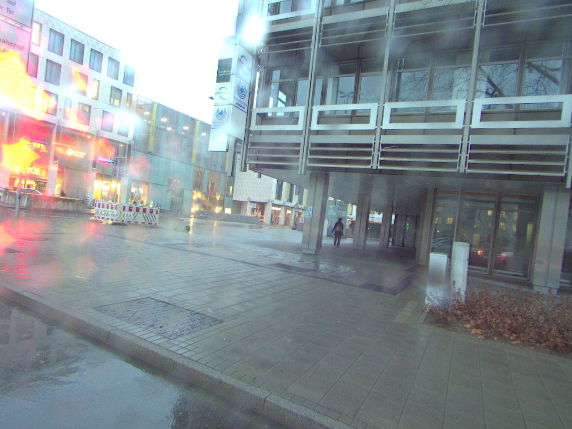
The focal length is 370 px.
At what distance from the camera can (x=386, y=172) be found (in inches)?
502

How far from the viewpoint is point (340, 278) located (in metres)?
9.46

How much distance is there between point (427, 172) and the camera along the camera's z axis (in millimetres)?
12203

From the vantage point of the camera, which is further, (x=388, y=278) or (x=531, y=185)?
(x=531, y=185)

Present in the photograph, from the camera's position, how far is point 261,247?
580 inches

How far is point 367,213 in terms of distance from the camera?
823 inches

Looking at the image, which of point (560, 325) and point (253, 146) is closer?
point (560, 325)

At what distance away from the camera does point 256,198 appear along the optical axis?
7676 cm

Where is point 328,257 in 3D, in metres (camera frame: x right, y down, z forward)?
(1.61, 1.58, 14.03)

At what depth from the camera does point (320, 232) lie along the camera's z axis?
46.7 feet

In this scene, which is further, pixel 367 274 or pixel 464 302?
pixel 367 274

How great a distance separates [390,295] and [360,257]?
24.7 feet

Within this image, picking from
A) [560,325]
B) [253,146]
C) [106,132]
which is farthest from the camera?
[106,132]

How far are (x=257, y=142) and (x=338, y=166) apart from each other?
335 cm

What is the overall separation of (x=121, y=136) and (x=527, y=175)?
51761 mm

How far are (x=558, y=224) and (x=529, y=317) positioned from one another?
628 centimetres

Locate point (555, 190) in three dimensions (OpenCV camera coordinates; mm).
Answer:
(7829, -668, 11064)

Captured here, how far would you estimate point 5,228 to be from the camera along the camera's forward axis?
1150 cm

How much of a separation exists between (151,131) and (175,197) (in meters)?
43.9

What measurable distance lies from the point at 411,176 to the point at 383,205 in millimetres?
17516

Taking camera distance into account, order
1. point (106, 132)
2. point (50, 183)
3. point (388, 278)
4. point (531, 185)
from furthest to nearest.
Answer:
point (106, 132) → point (50, 183) → point (531, 185) → point (388, 278)

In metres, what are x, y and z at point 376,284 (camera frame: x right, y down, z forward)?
(2.29, 1.71, 9.41)

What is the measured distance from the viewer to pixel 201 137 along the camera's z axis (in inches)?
2754
